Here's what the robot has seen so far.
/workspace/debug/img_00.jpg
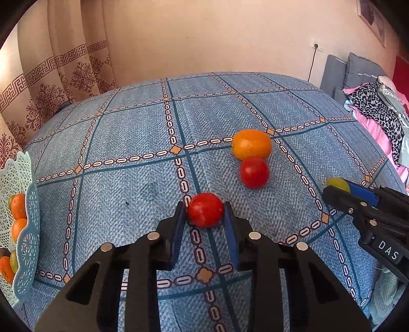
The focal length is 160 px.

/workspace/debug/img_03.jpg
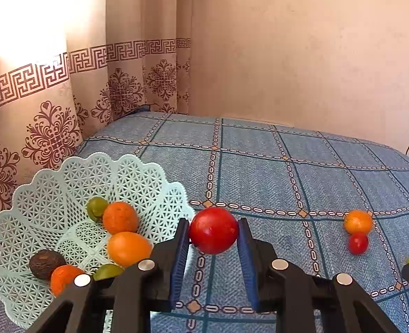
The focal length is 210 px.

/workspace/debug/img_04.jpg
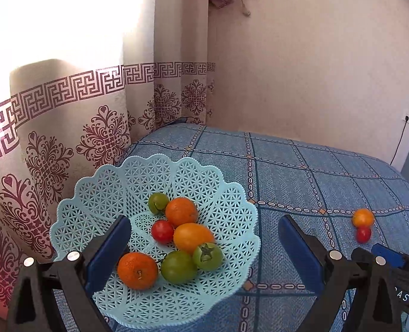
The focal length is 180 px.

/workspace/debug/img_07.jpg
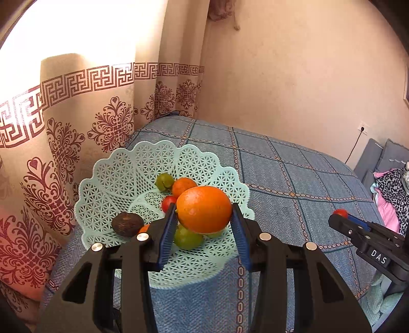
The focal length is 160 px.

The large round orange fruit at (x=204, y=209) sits 10 centimeters from the camera.
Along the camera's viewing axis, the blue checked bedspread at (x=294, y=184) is 32 centimeters out.
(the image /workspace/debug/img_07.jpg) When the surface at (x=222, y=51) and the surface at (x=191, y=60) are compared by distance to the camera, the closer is the surface at (x=191, y=60).
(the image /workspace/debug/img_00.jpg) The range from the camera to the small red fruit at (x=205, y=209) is 11 centimeters.
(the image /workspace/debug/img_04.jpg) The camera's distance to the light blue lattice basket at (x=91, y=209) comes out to 19 centimeters.
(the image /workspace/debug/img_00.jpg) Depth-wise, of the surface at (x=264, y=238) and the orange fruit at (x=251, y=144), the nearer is the surface at (x=264, y=238).
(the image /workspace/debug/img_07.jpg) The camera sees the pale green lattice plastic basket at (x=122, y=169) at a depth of 22 centimeters.
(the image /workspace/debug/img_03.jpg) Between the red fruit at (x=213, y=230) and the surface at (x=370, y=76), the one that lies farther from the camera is the surface at (x=370, y=76).
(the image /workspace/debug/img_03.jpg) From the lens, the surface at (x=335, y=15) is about 71 centimeters away.
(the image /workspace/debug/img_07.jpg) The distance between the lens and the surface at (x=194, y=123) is 49 centimeters.
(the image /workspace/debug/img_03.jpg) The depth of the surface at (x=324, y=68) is 88 centimeters.
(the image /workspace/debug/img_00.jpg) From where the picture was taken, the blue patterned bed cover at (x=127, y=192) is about 14 centimeters away.
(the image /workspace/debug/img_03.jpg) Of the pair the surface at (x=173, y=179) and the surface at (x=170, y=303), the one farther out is the surface at (x=173, y=179).
